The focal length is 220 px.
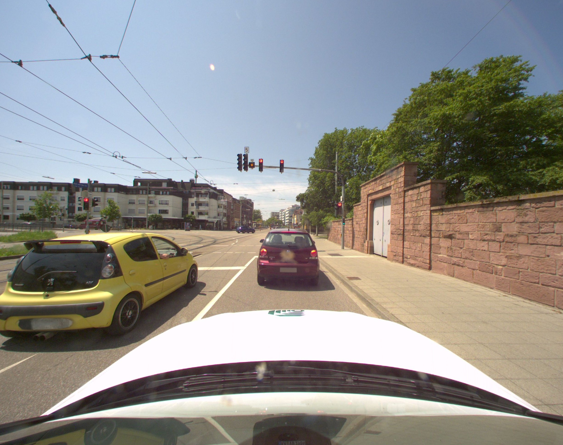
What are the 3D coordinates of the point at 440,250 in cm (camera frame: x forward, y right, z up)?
(646, 467, -82)

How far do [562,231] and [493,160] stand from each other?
1236cm

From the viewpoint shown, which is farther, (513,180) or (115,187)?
(115,187)

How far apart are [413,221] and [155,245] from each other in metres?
7.90

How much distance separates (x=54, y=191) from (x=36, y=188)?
614 cm

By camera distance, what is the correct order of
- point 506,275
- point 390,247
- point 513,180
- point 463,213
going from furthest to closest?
point 513,180 → point 390,247 → point 463,213 → point 506,275

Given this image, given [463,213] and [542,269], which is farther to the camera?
[463,213]

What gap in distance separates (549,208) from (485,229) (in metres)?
1.31

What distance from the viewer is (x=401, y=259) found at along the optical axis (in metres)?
8.44

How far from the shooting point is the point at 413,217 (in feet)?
25.7

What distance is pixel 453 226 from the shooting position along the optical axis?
19.7 feet

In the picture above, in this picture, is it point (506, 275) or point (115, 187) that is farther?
point (115, 187)

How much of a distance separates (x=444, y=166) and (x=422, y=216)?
858 centimetres

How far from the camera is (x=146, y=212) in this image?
194ft

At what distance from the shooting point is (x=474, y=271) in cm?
530

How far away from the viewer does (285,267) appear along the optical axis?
5403 millimetres

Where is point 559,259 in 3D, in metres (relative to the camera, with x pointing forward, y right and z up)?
(3.67, 4.65, -0.62)

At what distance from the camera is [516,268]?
434 cm

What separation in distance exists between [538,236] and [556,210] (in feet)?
1.73

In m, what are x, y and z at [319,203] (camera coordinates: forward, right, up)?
(29.11, 5.00, 2.50)

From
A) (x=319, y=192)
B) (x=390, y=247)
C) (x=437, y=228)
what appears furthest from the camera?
(x=319, y=192)

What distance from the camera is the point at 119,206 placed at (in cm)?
6368

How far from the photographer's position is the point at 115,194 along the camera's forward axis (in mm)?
62620
